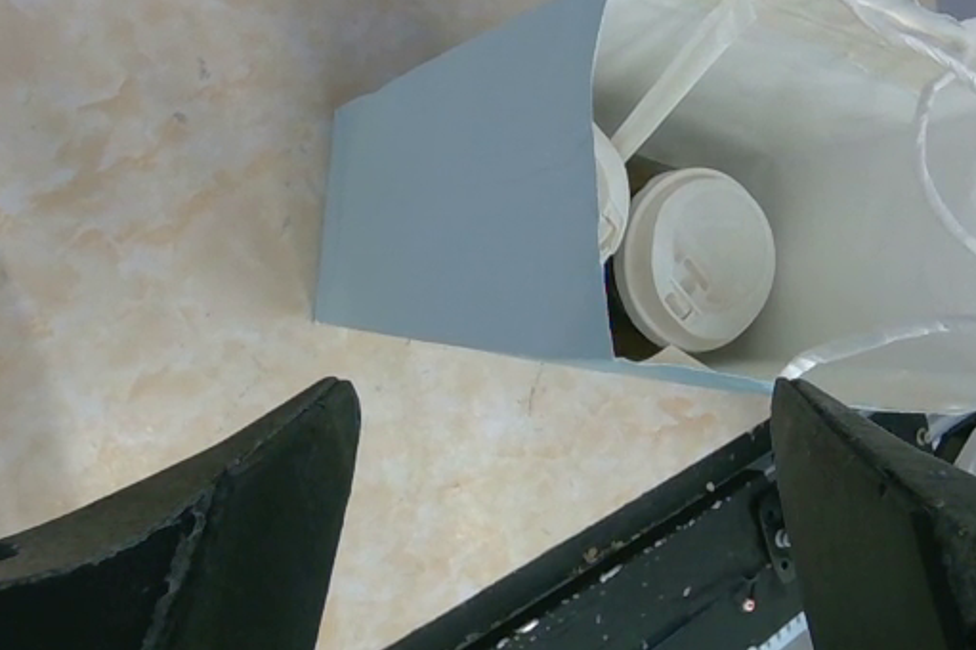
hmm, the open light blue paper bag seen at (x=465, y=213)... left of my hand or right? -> Left
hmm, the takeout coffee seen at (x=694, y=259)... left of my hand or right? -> Right
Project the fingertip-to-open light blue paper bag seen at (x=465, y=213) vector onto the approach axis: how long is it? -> 11.6cm
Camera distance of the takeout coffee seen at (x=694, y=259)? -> 39.6cm
